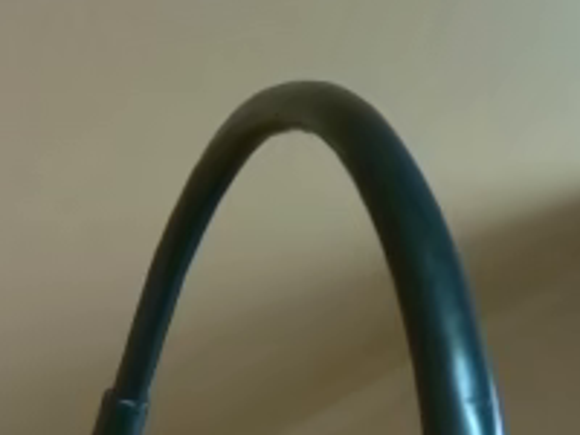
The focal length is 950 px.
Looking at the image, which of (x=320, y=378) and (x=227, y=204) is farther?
(x=320, y=378)

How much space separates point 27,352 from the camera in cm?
72.4

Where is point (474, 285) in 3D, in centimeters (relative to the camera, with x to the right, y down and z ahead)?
(18.4, 6.8, 92.8)

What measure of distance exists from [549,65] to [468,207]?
0.551ft

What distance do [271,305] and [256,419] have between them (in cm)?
21.4

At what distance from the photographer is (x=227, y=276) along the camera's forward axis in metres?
0.745

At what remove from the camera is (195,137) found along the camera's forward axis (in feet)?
1.969

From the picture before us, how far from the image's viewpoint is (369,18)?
570mm

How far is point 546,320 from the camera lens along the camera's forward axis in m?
0.941

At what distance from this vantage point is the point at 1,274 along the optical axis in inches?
25.16

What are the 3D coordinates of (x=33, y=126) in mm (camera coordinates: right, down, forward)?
(-133, -49, 543)

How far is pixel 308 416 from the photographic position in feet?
3.315

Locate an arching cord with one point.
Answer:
(427, 303)

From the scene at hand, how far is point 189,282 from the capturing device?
734 millimetres

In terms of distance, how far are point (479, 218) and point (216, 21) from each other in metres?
0.378

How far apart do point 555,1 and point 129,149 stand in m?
0.293

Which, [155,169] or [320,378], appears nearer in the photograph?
[155,169]

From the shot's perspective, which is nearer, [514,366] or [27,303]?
[27,303]
